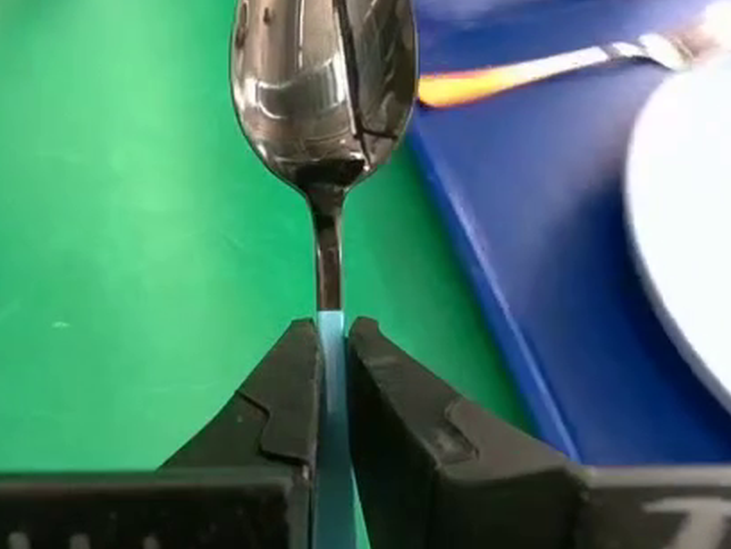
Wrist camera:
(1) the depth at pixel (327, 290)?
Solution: roughly 11.0 cm
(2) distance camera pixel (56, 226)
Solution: roughly 25.8 cm
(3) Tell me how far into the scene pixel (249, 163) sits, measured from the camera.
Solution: roughly 28.4 cm
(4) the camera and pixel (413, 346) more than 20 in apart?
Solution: no
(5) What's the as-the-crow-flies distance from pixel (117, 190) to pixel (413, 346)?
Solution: roughly 15.9 cm
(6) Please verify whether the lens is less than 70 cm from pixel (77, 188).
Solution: yes
